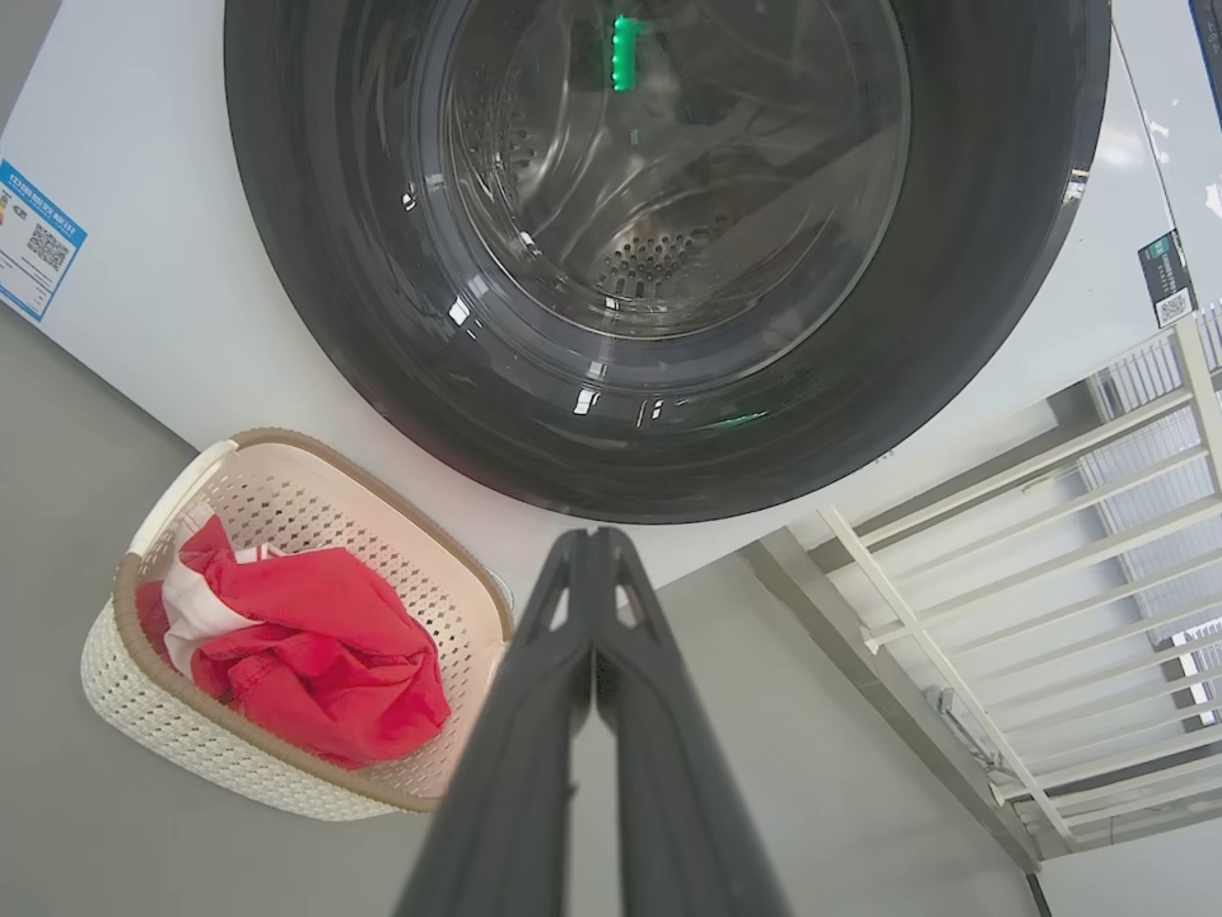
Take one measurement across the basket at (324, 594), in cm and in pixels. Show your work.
Real size ≈ 26.1 cm
Edges: (228, 787), (380, 483)
Apparent size = sqrt((380 - 228)^2 + (787 - 483)^2) = 340 px
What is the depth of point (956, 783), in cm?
206.5
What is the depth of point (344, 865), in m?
0.520
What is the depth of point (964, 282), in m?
0.383
